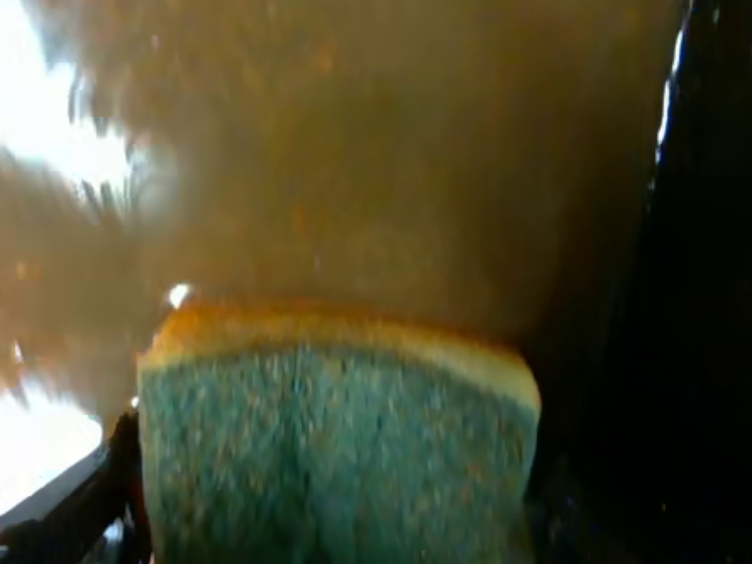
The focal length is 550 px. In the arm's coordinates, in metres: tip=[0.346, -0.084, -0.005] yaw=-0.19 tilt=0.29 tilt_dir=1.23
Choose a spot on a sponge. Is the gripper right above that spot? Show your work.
Sponge: pixel (341, 446)
Spot straight below the gripper: (337, 455)
Gap right in the image ≈ 0.000 m
Gap up in the image ≈ 0.008 m
Image right, in the arm's axes = (cos(yaw), sin(yaw)) = (cos(-0.19), sin(-0.19)) = (0.982, -0.189)
Image up, in the arm's axes = (-sin(yaw), cos(yaw)) = (0.189, 0.982)
Move = gap right * image right + gap up * image up = 0.000 * (0.982, -0.189) + 0.008 * (0.189, 0.982) = (0.002, 0.008) m
Goal = tip + move = (0.346, -0.084) + (0.002, 0.008) = (0.348, -0.076) m
Length of the move = sqrt(0.002^2 + 0.008^2) = 0.008 m
Lined up (within 0.02 m)? 0.008 < 0.02, so yes
